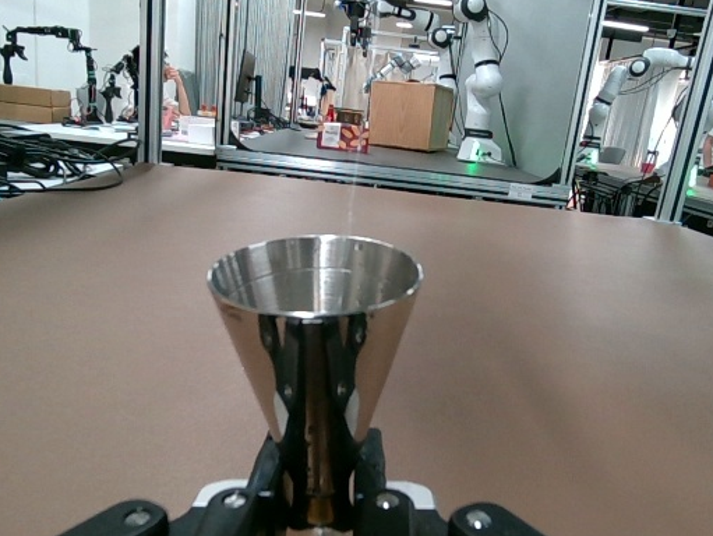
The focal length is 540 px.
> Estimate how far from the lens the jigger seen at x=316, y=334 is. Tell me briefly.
I'd estimate 95 mm.
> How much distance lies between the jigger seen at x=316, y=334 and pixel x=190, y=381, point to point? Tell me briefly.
I'd say 247 mm.
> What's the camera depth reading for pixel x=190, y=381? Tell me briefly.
Roughly 318 mm from the viewpoint.
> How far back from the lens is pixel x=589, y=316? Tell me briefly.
It's roughly 515 mm from the lens.
